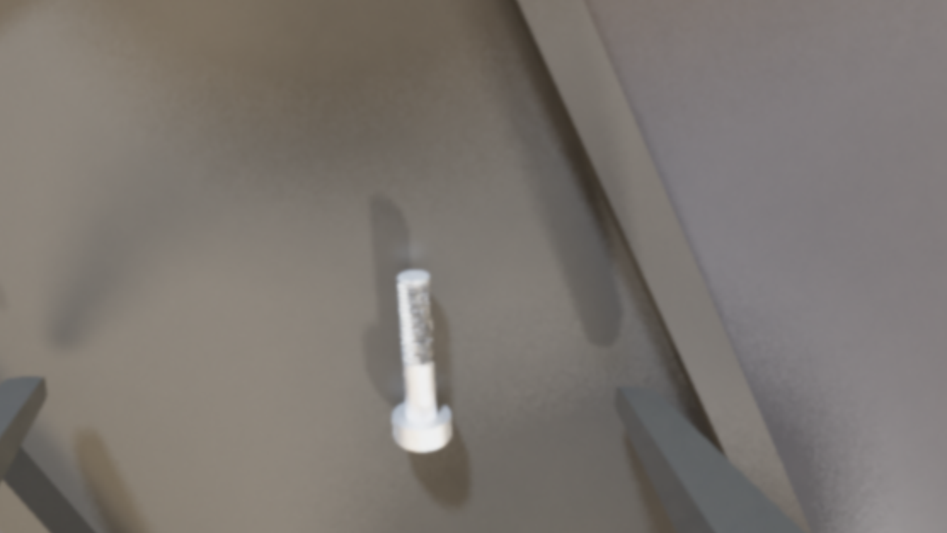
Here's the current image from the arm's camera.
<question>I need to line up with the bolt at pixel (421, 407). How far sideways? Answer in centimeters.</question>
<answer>Right: 1.4 cm.</answer>
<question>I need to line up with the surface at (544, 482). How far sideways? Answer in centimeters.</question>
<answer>Right: 3.7 cm.</answer>
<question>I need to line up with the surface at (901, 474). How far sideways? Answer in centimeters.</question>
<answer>Right: 10.2 cm.</answer>
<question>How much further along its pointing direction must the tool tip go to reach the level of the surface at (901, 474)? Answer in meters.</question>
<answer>Around 0.007 m.</answer>
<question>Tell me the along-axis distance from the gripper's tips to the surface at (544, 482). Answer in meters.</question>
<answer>Around 0.006 m.</answer>
